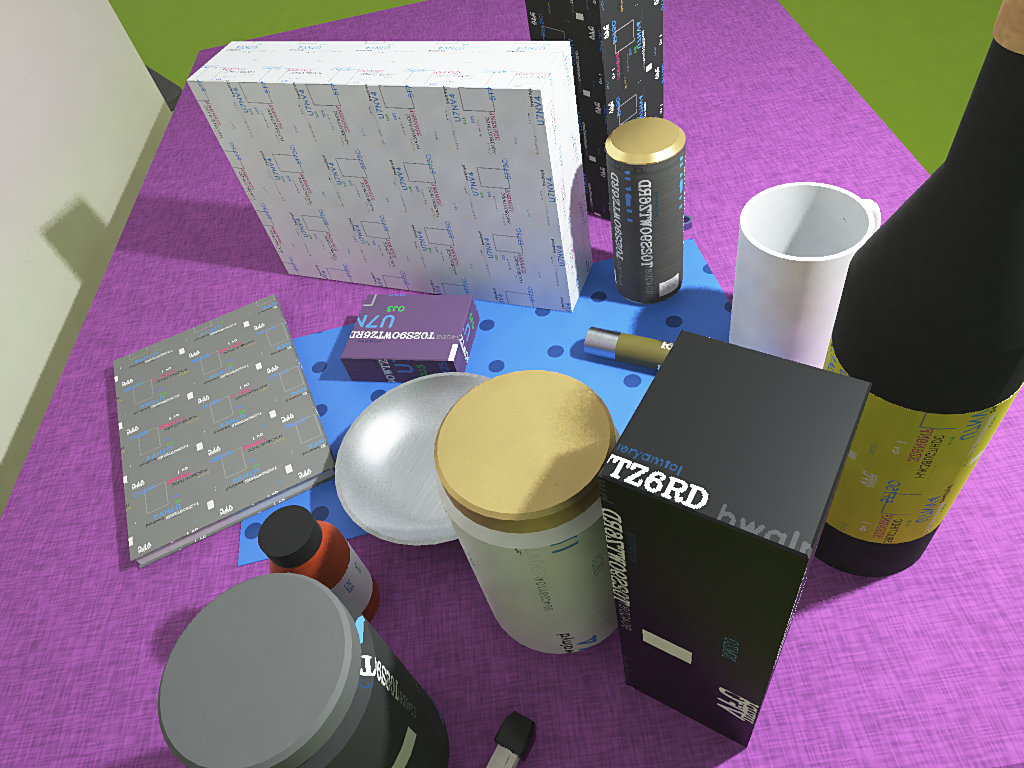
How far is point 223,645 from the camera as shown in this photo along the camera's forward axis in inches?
10.72

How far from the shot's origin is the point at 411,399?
514 mm

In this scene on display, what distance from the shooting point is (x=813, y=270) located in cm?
41.3

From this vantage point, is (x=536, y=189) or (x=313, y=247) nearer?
(x=536, y=189)

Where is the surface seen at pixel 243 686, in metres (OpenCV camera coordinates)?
(-0.098, 0.111, 0.260)

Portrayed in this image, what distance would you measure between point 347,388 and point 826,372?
39.6 centimetres

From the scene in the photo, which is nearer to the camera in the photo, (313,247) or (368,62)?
(368,62)

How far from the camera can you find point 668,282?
54.4 cm

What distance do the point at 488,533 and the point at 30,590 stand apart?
375 millimetres

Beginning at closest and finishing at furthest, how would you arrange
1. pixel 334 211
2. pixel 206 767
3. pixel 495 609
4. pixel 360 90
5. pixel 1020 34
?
1. pixel 1020 34
2. pixel 206 767
3. pixel 495 609
4. pixel 360 90
5. pixel 334 211

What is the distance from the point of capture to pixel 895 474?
0.323 meters

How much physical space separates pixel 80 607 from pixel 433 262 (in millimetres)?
349

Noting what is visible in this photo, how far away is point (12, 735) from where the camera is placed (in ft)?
1.383

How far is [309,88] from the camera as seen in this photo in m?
0.489

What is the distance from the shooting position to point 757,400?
235mm

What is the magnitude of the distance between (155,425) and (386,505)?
212 millimetres

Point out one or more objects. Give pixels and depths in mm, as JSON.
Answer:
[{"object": "jar", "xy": [293, 686], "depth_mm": 257}, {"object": "box", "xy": [721, 520], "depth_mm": 209}]

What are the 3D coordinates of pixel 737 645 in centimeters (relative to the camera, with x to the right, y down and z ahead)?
(8.5, 9.8, 26.8)
